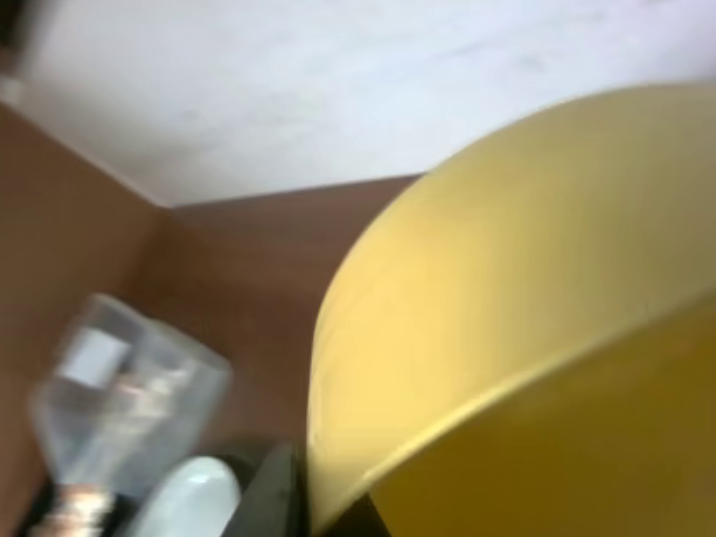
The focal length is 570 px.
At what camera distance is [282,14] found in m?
0.452

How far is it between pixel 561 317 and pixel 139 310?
1.015 meters

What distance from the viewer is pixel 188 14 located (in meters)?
0.509

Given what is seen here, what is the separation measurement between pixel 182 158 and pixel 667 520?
82.9cm

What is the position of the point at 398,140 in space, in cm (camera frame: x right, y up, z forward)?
(3.8, 12.4, 55.4)

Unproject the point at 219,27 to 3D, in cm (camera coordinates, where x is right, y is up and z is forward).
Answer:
(-12.6, 22.0, 50.4)

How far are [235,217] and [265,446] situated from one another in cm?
43.7

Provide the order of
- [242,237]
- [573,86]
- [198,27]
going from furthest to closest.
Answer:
[242,237] → [198,27] → [573,86]

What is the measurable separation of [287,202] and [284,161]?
8.0 centimetres

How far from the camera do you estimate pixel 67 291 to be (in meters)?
1.087

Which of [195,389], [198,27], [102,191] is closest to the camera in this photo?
[198,27]

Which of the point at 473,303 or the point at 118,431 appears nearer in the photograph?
the point at 473,303

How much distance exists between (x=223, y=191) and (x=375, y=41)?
0.549 metres

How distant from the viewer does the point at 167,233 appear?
1101 mm

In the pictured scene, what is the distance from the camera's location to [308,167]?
27.44 inches

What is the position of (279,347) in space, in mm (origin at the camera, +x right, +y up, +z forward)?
(-86, -85, 609)

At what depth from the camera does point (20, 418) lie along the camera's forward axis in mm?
1041

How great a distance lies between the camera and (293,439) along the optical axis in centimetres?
51.3

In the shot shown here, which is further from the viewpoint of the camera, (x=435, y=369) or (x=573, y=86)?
(x=573, y=86)

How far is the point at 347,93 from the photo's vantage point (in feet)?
1.689

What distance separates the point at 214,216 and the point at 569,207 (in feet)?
3.048

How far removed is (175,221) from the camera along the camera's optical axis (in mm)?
1103

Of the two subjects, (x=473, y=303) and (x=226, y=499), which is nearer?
(x=473, y=303)
